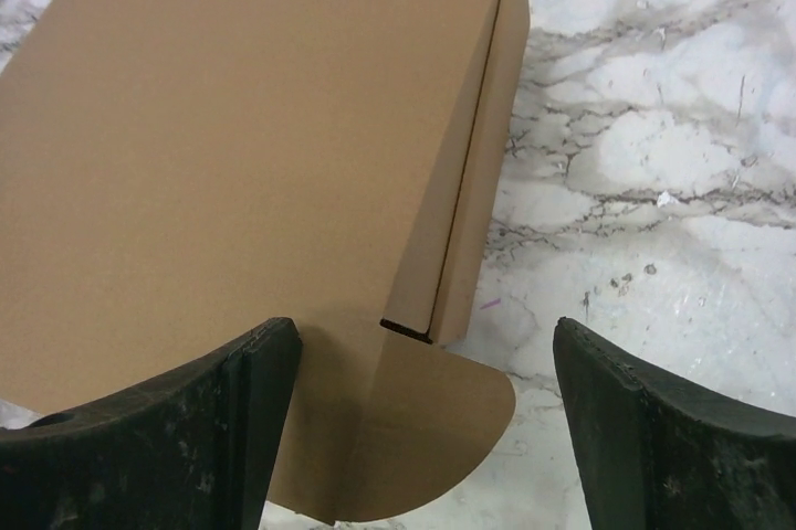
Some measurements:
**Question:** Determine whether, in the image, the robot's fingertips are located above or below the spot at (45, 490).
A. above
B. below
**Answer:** A. above

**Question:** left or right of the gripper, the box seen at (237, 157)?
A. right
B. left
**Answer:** B. left

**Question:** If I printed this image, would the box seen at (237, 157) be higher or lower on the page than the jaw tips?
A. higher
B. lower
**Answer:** A. higher

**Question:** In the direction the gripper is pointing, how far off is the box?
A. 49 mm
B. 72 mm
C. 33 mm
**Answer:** B. 72 mm

